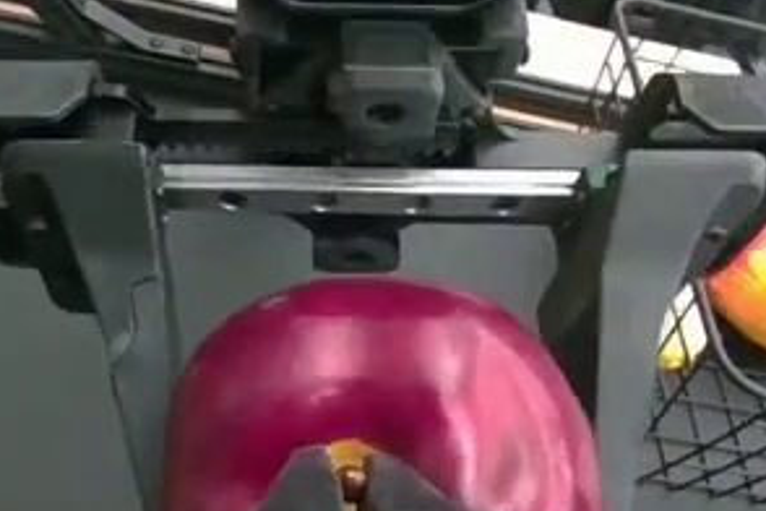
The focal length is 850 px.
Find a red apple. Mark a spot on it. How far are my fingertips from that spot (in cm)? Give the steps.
Where the fingertips would meet: at (357, 492), depth ≈ 10.9 cm
Red apple: at (358, 366), depth ≈ 11.1 cm
Ahead = object depth - fingertip depth = 11.1 - 10.9 = 0.2 cm
Right of the fingertips ≈ 0.0 cm
Down from the fingertips ≈ -1.6 cm
Total distance = sqrt(ahead^2 + right^2 + down^2) = sqrt(0.2^2 + 0.0^2 + (-1.6)^2) = 1.6 cm
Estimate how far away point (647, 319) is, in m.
0.155
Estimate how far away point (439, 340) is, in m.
0.113
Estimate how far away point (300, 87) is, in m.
0.174
